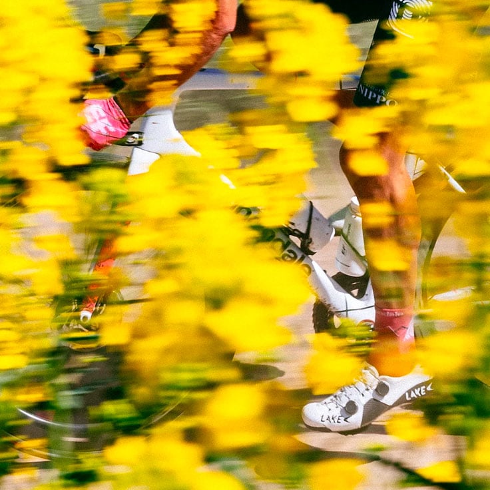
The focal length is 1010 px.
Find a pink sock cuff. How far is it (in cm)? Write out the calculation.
Location: (395, 321)
Edges: (376, 314), (413, 328)
Size in pixels = sqrt((413 - 376)^2 + (328 - 314)^2) = 40 px
True size ≈ 6.8 cm
Depth = focal length * true size / size in pixels = 1010 * 6.8 / 40 = 171.7 cm
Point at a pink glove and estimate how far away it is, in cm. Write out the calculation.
Location: (103, 122)
Edges: (101, 149), (104, 98)
Size in pixels = sqrt((104 - 101)^2 + (149 - 98)^2) = 51 px
True size ≈ 10.7 cm
Depth = focal length * true size / size in pixels = 1010 * 10.7 / 51 = 211.9 cm
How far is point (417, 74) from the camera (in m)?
1.68
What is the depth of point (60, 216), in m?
1.68
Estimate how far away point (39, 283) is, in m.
1.68
